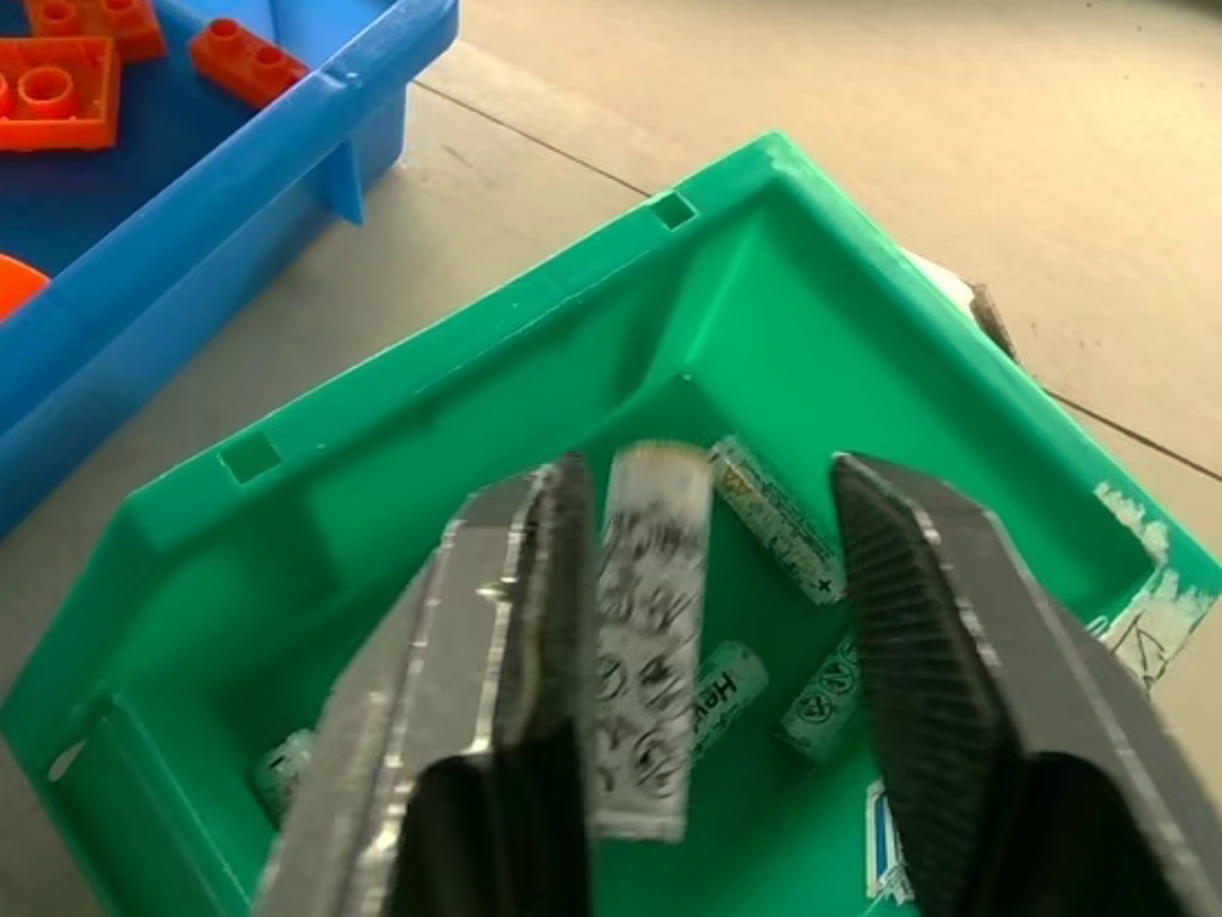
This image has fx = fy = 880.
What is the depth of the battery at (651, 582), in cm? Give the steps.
Actual size: about 7.4 cm
Edges: (631, 839), (663, 441)
Size in the image = sqrt((663 - 631)^2 + (839 - 441)^2) = 399 px
Distance = focal length * actual size / size in the image = 880 * 7.4 / 399 = 16.3 cm
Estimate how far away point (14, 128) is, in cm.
21.1
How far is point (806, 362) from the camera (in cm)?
19.6
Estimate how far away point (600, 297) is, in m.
0.17
